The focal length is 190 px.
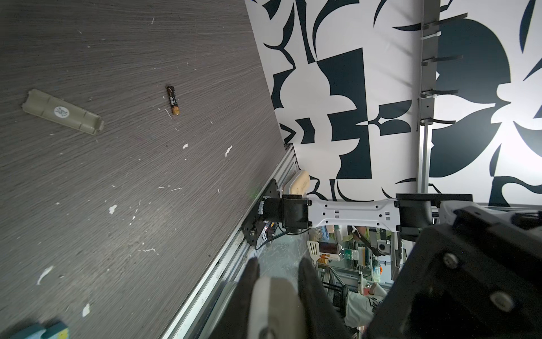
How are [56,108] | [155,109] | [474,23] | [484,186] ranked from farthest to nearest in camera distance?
[484,186], [474,23], [155,109], [56,108]

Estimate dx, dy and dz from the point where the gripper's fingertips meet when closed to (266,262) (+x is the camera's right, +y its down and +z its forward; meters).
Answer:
(-0.032, 0.224, 0.457)

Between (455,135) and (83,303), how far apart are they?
33.43 inches

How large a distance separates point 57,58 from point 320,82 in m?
0.586

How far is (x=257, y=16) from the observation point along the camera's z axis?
0.603 meters

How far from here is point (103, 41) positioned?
0.802 feet

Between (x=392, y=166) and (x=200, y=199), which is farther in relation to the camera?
(x=392, y=166)

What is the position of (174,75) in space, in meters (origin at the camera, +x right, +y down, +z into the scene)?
(-0.180, -0.142, 0.332)

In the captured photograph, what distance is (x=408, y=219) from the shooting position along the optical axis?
0.390 meters

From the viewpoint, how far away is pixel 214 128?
0.408m

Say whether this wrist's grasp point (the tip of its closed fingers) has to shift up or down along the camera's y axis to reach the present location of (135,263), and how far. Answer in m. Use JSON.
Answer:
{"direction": "down", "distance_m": 0.082}

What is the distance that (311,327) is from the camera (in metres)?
0.060

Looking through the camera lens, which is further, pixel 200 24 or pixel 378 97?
pixel 378 97

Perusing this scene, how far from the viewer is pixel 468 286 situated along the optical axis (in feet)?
0.310

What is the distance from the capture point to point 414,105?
1.839 feet

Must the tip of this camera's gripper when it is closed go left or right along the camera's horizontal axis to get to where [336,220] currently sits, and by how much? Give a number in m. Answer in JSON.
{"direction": "right", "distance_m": 0.136}

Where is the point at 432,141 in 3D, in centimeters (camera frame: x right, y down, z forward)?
(47.7, -5.8, 58.6)

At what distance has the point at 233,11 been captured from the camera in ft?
1.603

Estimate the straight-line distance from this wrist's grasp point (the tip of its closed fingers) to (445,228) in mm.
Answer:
104

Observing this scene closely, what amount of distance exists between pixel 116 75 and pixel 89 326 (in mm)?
289

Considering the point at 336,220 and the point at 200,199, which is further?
the point at 336,220

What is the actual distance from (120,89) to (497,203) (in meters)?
1.002

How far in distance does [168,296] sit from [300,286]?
32.6 cm

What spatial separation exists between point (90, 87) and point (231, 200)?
0.297 meters

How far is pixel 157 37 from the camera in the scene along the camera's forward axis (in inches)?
12.10

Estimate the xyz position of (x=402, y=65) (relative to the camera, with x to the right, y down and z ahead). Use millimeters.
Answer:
(347, -249, 527)

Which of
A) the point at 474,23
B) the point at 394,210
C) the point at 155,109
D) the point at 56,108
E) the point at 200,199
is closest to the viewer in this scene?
the point at 56,108
